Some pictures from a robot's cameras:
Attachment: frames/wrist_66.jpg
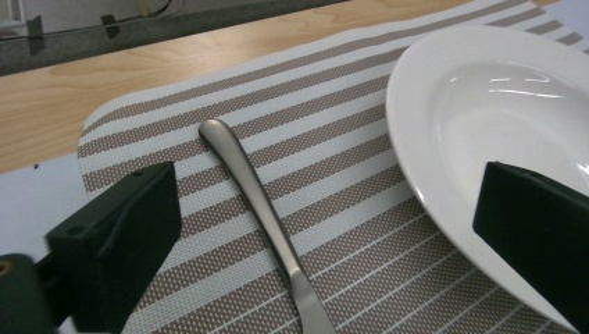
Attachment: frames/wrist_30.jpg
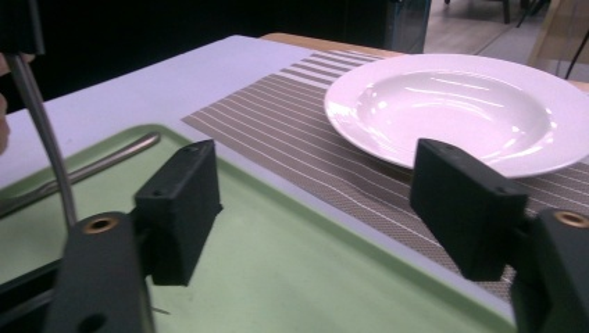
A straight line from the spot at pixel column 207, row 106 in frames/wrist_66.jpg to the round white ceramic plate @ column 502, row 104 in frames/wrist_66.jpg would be 21.3 centimeters long.
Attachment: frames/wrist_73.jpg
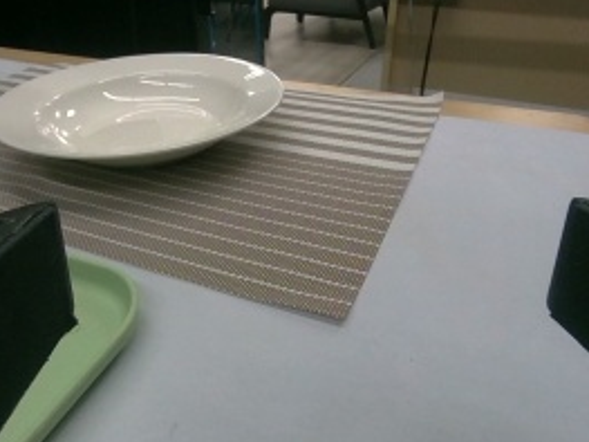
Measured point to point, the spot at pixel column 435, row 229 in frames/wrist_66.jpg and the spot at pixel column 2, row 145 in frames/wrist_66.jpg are 26.4 centimeters apart.
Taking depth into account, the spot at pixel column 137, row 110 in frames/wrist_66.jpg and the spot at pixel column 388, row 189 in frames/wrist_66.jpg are 16.6 centimeters apart.
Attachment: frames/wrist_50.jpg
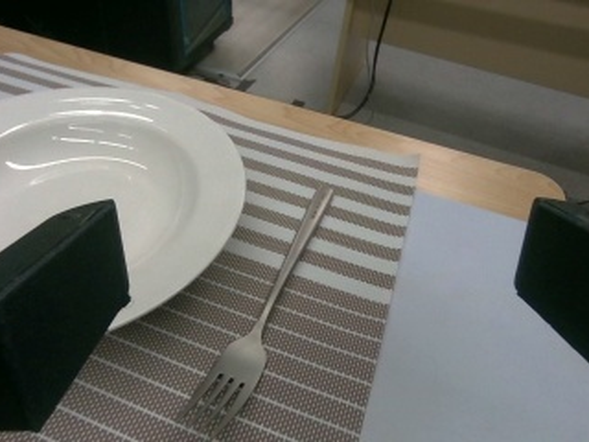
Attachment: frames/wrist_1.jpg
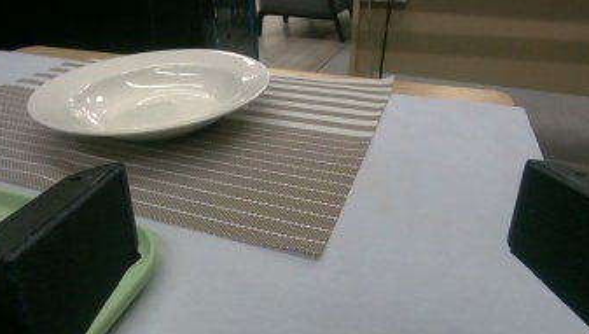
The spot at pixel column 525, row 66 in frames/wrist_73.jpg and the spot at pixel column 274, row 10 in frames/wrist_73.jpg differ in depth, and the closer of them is the spot at pixel column 525, row 66 in frames/wrist_73.jpg.
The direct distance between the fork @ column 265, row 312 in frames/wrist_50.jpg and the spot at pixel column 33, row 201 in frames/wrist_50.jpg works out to 16.8 centimeters.
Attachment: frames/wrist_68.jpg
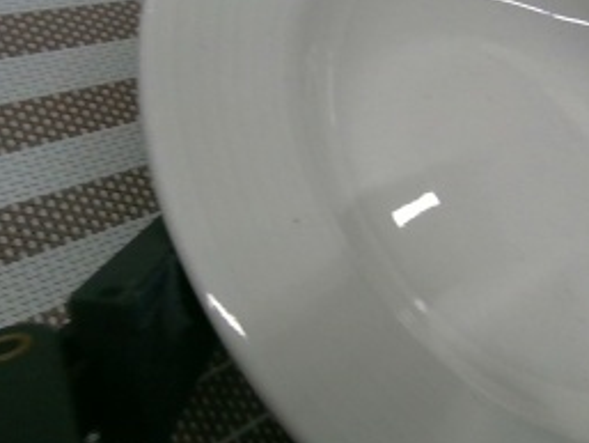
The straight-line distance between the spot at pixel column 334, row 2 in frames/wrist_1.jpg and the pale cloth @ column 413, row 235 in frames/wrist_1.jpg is 322.7 centimeters.
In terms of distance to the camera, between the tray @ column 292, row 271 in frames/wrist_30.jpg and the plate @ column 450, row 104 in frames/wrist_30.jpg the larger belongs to the plate.
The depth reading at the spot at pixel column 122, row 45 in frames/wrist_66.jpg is 117.3 centimeters.
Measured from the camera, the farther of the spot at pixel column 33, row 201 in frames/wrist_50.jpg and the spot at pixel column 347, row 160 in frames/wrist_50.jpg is the spot at pixel column 347, row 160 in frames/wrist_50.jpg.
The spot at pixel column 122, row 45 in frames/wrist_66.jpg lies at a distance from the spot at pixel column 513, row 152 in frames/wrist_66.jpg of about 135.3 centimeters.
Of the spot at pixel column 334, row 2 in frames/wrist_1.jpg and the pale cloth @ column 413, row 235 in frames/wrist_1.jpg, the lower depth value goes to the pale cloth @ column 413, row 235 in frames/wrist_1.jpg.
